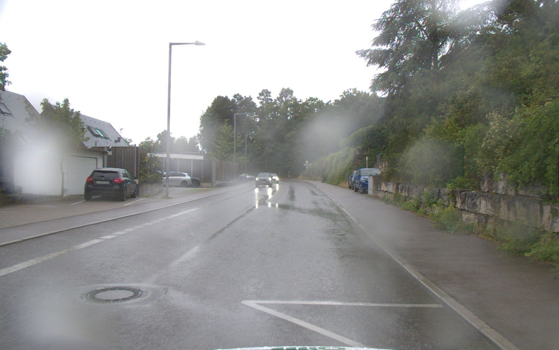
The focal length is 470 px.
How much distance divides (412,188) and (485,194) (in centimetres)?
760

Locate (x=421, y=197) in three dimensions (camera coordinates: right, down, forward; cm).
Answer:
(502, 89, 1722)

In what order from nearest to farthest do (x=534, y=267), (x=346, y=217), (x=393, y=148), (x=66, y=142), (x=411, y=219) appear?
(x=534, y=267) < (x=411, y=219) < (x=346, y=217) < (x=66, y=142) < (x=393, y=148)

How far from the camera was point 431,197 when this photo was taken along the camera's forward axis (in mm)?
15464

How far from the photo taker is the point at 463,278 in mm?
6845

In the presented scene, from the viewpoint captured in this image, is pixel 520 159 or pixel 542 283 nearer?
pixel 542 283

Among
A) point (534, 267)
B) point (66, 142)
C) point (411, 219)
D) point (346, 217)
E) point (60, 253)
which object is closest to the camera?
point (534, 267)

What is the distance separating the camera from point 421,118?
2245cm

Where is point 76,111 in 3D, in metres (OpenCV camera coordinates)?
(-10.28, -2.87, 23.28)

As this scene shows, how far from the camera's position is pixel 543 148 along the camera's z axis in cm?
814

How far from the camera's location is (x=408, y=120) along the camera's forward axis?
25.4 m

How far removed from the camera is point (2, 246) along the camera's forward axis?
9.11 meters

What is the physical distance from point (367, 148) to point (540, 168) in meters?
37.6

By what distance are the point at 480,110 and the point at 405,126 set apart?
7.36 m

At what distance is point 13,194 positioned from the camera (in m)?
22.7

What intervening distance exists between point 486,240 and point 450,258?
7.78 feet

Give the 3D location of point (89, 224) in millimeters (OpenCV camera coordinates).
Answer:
(-5337, 1372, 12892)

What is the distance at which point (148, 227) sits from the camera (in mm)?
12912

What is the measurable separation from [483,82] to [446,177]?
5.17 meters

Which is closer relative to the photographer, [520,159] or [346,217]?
[520,159]

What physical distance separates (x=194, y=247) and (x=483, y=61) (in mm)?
16826

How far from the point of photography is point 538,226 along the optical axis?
8710 millimetres

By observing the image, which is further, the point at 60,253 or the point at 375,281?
the point at 60,253
